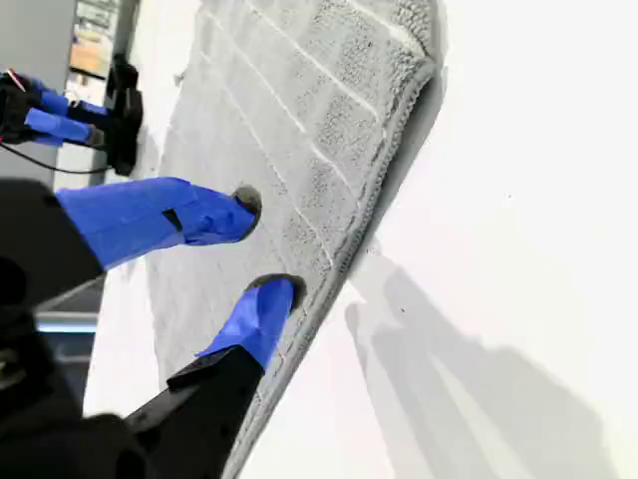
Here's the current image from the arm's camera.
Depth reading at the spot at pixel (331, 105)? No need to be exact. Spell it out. Seventeen centimetres.
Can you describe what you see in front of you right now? A grey cloth with pale stripes is spread on a white surface, and my two blue-wrapped gripper fingers are at the cloth. Shadows fall across the white surface on the right. Another black device with blue wrapping is visible at the upper left.
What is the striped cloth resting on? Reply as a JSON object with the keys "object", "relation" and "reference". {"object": "striped grey cloth", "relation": "on", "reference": "white surface"}
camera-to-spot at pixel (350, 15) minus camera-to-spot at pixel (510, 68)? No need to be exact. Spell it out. Five centimetres.
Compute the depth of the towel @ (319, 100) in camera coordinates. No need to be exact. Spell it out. Eighteen centimetres.
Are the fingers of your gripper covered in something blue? Yes, both are.
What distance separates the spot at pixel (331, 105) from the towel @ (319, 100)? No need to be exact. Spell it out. One centimetre.
